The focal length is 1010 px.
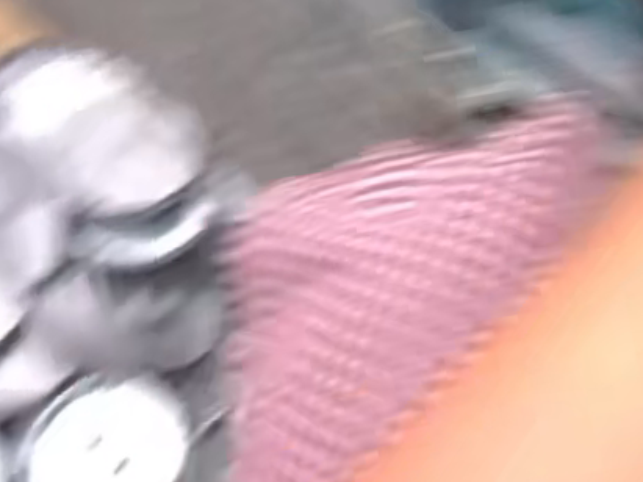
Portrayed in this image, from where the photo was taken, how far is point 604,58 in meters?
0.561

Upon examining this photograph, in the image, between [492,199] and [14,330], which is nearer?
[492,199]

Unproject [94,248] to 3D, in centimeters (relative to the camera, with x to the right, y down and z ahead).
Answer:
(-20.9, 0.6, 95.9)

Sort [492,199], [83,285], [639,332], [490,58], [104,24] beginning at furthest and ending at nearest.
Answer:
[104,24] > [83,285] > [490,58] > [492,199] > [639,332]

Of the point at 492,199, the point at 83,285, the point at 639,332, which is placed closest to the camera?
the point at 639,332

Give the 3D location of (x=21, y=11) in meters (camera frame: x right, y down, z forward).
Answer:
(-0.364, -0.280, 1.252)

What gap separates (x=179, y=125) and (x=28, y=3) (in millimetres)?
365

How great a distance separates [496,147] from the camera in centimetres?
38.0

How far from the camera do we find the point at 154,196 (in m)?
0.952

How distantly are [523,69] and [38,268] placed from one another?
569mm

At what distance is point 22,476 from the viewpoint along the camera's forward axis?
0.968 meters

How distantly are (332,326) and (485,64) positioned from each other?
0.835 feet

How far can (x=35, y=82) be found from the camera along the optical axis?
42.29 inches

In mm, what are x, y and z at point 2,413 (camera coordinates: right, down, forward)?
(-301, 163, 999)

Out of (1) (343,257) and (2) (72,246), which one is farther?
(2) (72,246)

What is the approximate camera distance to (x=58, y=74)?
108.2 centimetres

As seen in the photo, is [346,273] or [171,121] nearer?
[346,273]

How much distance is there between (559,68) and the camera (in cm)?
56.0

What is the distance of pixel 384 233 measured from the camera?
368 mm

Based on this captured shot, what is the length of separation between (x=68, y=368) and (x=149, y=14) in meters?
0.512

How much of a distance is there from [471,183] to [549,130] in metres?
0.037

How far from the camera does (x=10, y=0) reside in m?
1.243

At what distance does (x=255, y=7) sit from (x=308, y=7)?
8.8 cm
